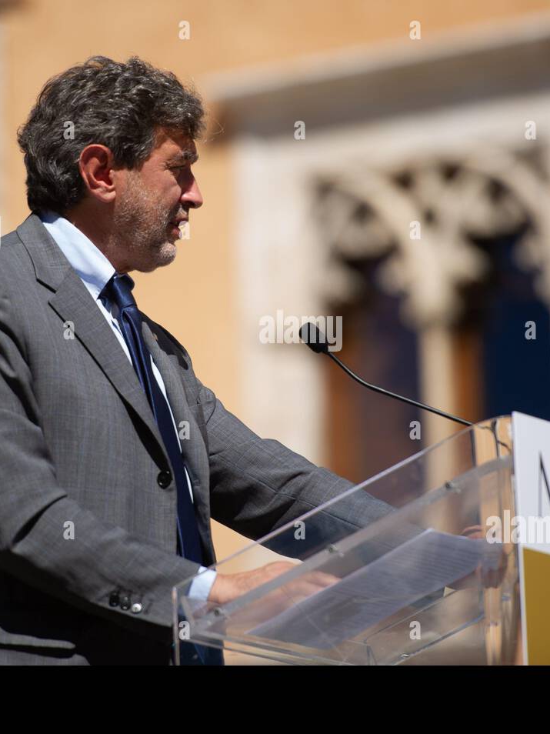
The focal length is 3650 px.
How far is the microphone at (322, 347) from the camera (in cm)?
560.2
